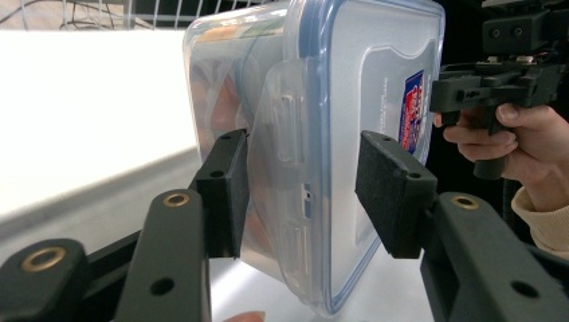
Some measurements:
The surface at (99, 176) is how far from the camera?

roughly 0.360 m

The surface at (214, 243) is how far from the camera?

roughly 0.088 m

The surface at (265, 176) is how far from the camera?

roughly 0.136 m

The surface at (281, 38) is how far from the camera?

roughly 0.106 m

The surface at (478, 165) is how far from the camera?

roughly 0.302 m

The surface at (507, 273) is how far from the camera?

roughly 0.055 m

